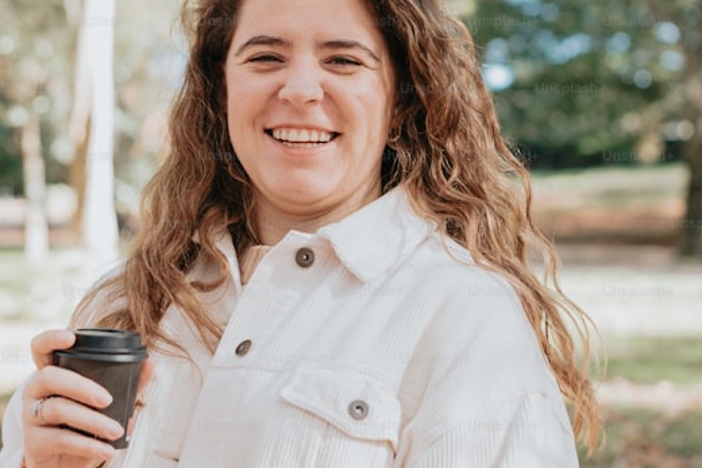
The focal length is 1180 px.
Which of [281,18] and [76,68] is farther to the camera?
[76,68]

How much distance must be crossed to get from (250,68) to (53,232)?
37.5m

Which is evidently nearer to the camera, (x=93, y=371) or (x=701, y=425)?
(x=93, y=371)

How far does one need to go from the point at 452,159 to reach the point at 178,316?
0.63m

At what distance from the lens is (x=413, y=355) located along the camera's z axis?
1.88 m

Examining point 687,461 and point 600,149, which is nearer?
point 687,461

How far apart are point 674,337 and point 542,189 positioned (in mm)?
17738

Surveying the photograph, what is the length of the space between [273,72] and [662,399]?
8503 mm

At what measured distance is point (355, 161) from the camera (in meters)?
2.17

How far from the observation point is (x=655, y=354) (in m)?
12.3

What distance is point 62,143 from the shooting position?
90.6ft

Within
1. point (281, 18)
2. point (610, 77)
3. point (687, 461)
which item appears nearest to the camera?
point (281, 18)

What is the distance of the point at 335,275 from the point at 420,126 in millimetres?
455

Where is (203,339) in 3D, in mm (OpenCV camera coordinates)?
(-262, 186, 2080)

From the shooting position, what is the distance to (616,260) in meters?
27.0

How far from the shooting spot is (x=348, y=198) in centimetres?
223

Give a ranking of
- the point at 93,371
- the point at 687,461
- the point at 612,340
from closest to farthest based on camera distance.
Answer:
the point at 93,371 → the point at 687,461 → the point at 612,340

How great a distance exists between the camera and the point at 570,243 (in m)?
31.6

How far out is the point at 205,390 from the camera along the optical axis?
197cm

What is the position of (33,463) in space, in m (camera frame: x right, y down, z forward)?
(-0.52, 0.37, 1.91)

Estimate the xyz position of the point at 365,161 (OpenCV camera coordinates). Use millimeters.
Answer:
(26, -137, 2198)

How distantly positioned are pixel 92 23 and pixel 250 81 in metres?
10.7

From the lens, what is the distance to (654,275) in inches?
857
